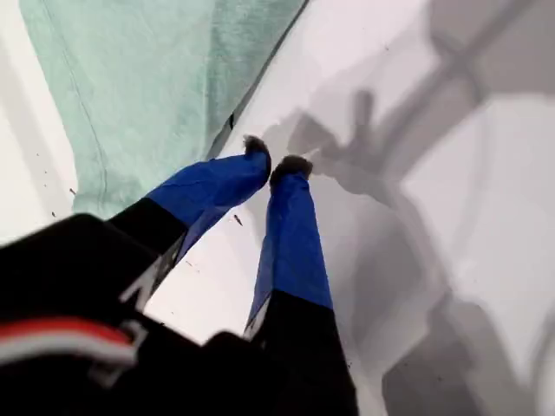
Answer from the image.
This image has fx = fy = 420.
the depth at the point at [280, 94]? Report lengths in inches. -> 6.5 in
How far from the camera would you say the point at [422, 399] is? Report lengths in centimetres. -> 16.9 cm
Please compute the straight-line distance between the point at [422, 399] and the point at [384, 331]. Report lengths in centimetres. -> 3.0 cm
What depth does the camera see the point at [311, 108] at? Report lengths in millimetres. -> 160 mm
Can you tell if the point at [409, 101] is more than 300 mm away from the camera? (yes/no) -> no
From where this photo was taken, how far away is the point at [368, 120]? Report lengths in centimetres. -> 14.9 cm
